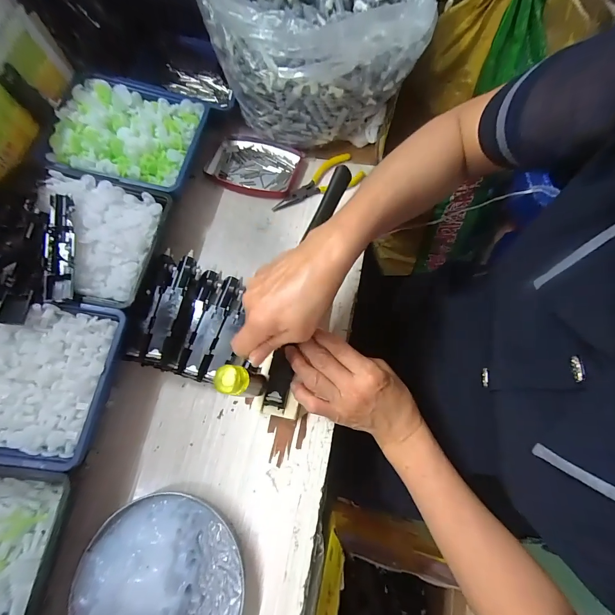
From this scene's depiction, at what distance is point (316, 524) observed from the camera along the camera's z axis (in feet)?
0.975

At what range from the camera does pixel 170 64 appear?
47.1 cm

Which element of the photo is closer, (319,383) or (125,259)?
(319,383)

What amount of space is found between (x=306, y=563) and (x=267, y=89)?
0.487 metres

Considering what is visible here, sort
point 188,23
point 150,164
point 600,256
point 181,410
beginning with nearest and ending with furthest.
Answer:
point 600,256, point 181,410, point 150,164, point 188,23

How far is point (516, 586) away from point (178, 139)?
1.777 ft

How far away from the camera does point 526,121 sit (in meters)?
0.229

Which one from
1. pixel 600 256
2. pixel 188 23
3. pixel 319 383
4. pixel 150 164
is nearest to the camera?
pixel 600 256

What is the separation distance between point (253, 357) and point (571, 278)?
0.736 feet

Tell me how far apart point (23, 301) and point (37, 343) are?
0.042 m

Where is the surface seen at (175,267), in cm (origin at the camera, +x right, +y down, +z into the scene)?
(-14.9, -4.5, 36.0)

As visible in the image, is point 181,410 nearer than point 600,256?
No

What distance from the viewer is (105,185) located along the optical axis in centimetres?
35.8

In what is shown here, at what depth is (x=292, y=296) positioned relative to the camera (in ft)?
0.791

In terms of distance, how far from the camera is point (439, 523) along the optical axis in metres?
0.269

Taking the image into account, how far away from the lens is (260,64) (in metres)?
0.349

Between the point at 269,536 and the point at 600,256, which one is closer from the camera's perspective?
the point at 600,256

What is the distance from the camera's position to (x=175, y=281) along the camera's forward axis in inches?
13.80

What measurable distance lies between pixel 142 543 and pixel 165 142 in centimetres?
41.8

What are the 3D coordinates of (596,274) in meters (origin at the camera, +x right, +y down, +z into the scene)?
(0.161, -0.018, 0.177)

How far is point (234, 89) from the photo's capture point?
1.348 ft

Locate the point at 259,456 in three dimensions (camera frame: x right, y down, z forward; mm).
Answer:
(-48, 149, 319)

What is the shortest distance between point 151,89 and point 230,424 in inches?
16.69
